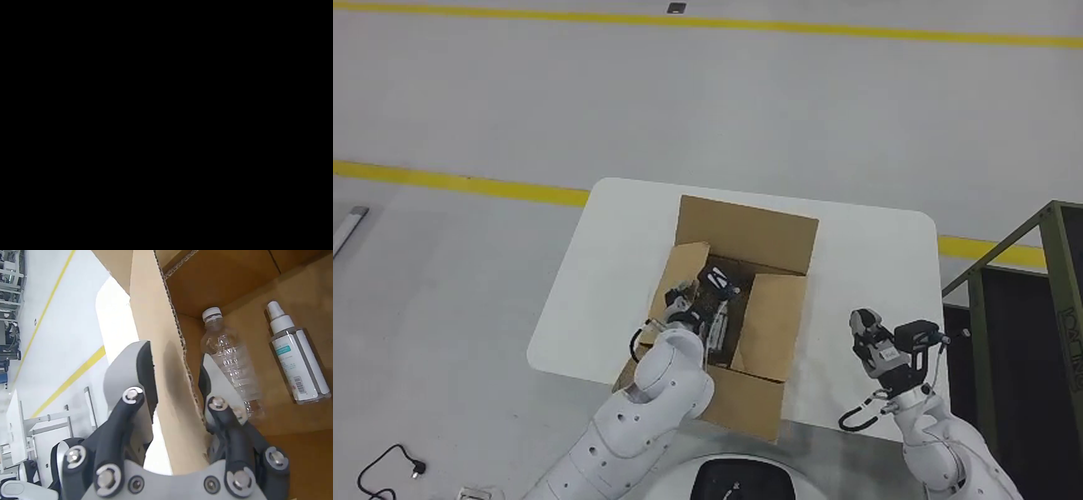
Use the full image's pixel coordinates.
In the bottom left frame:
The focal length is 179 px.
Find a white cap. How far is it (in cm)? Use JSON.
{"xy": [212, 313], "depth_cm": 28.1}
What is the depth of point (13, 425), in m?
1.530
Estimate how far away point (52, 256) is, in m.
2.619
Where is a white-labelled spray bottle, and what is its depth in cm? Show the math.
Pixel: (298, 364)
Edges: (272, 300), (314, 402)
Apparent size = sqrt((314 - 272)**2 + (402 - 300)**2) = 110 px
True size ~ 13.8 cm
Depth = focal length * true size / apparent size = 179 * 13.8 / 110 = 22.5 cm
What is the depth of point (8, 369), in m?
4.479
